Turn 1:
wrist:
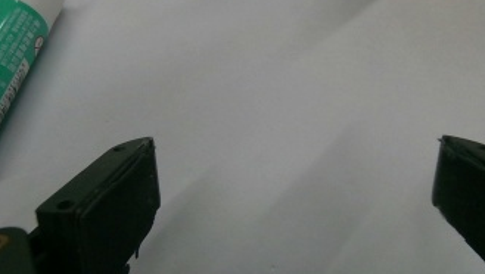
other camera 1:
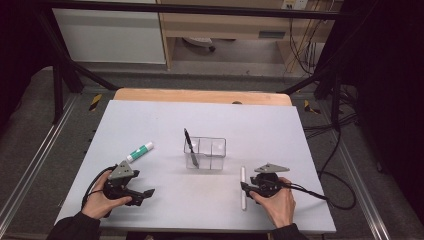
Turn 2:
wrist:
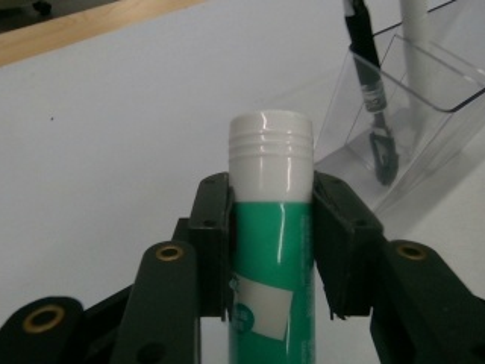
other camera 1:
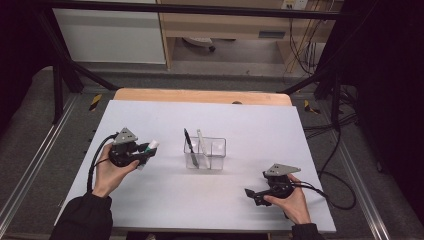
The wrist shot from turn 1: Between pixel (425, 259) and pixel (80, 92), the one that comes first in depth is pixel (425, 259).
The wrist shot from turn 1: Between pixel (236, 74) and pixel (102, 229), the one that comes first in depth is pixel (102, 229).
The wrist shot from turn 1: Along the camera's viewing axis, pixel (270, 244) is 11.4 cm out.
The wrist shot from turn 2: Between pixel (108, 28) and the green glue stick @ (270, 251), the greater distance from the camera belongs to pixel (108, 28).
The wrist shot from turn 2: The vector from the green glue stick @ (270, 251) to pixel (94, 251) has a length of 16.3 cm.
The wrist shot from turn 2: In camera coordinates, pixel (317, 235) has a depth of 8.4 cm.
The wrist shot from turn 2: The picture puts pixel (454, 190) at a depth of 24.9 cm.
